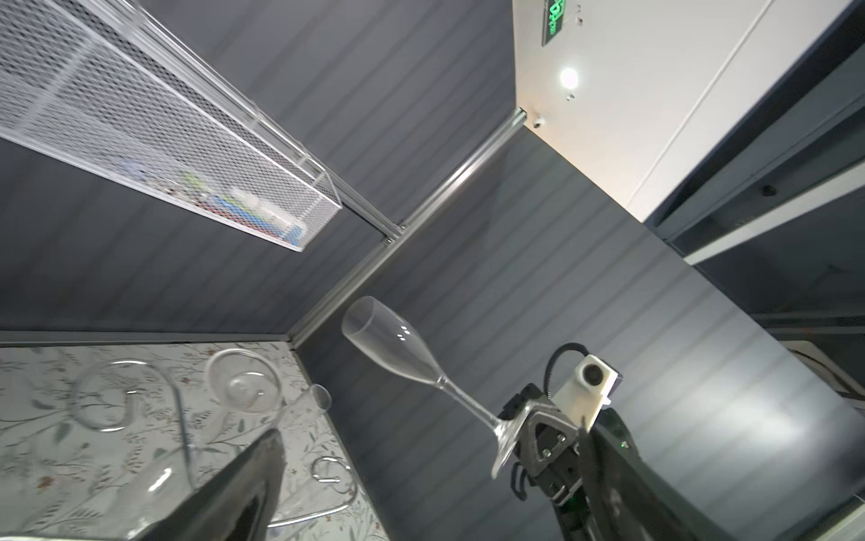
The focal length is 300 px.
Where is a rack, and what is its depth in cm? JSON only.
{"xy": [112, 100], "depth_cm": 26.0}
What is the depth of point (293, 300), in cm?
85.8
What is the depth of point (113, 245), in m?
0.461
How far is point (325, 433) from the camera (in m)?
0.785
